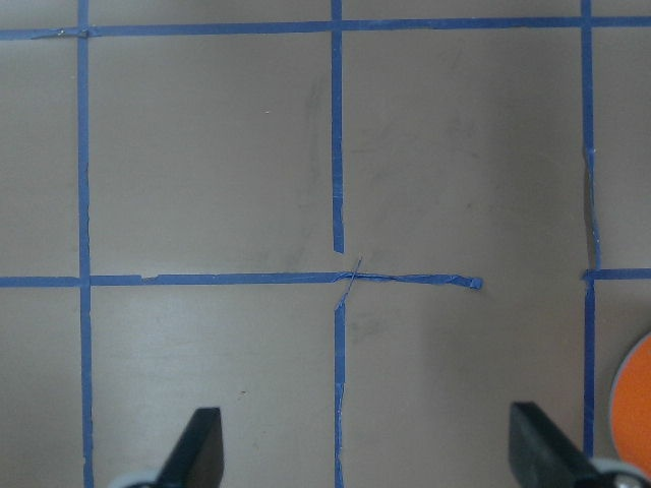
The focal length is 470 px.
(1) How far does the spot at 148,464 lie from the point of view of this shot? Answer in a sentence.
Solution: The picture puts the spot at 148,464 at a depth of 453 millimetres.
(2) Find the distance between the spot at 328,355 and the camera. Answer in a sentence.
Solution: The spot at 328,355 is at a depth of 450 millimetres.
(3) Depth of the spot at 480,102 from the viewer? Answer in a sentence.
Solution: The spot at 480,102 has a depth from the camera of 445 millimetres.
